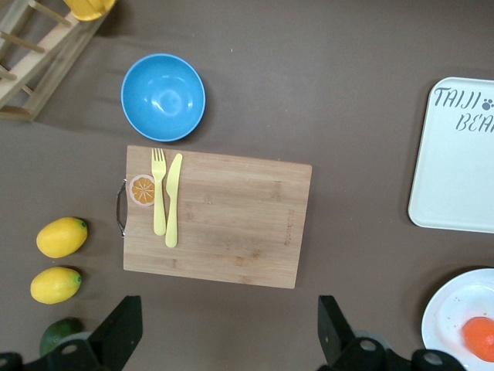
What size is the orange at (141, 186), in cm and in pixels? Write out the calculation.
True size ≈ 5.6 cm
Edges: (141, 174), (141, 205)
Size in the image = 205 − 174 = 31 px
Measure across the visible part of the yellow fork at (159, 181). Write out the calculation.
True size ≈ 15.8 cm
Edges: (159, 148), (159, 235)
Size in the image = 235 − 148 = 87 px
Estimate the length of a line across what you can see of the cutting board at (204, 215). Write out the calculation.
True size ≈ 32.6 cm
Edges: (127, 205), (303, 228)
Size in the image = √((303 − 127)² + (228 − 205)²) = 177 px
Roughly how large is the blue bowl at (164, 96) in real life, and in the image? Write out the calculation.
True size ≈ 13.6 cm
Edges: (163, 53), (163, 141)
Size in the image = 141 − 53 = 88 px
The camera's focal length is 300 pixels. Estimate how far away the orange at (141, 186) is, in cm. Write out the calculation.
Depth = focal length × true size ÷ size in the image = 300 × 5.6 ÷ 31 = 54.2 cm
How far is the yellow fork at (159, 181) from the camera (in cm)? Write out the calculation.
Depth = focal length × true size ÷ size in the image = 300 × 15.8 ÷ 87 = 54.5 cm
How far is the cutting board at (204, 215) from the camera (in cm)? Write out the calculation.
Depth = focal length × true size ÷ size in the image = 300 × 32.6 ÷ 177 = 55.3 cm
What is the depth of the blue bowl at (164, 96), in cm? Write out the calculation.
Depth = focal length × true size ÷ size in the image = 300 × 13.6 ÷ 88 = 46.4 cm
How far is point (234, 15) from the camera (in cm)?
50.0
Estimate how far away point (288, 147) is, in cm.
53.8
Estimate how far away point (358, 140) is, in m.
0.53
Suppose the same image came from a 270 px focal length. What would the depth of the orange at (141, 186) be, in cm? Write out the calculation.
Depth = focal length × true size ÷ size in the image = 270 × 5.6 ÷ 31 = 48.8 cm
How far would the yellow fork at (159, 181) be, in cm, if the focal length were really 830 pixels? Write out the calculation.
Depth = focal length × true size ÷ size in the image = 830 × 15.8 ÷ 87 = 150.7 cm
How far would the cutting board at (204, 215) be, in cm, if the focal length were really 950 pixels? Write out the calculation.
Depth = focal length × true size ÷ size in the image = 950 × 32.6 ÷ 177 = 175.0 cm
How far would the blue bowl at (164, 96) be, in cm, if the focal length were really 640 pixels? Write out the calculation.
Depth = focal length × true size ÷ size in the image = 640 × 13.6 ÷ 88 = 98.9 cm
